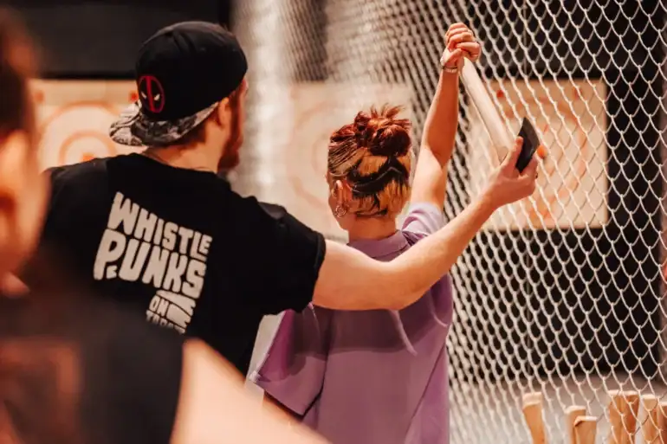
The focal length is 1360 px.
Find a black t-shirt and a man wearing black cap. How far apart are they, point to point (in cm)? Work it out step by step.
Black t-shirt: pixel (183, 247), depth ≈ 231.2 cm
Man wearing black cap: pixel (212, 226), depth ≈ 232.6 cm
Offset across the image ≈ 6.1 cm
Depth offset = 232.6 − 231.2 = 1.4 cm
Straight-line distance = √(offset across the image² + depth offset²) = √(6.1² + 1.4²) = 6.3 cm
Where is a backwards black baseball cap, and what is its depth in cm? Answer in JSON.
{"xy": [180, 82], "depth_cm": 235.7}
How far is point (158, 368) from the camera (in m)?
1.411
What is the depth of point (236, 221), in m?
2.339
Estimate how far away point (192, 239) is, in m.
2.319
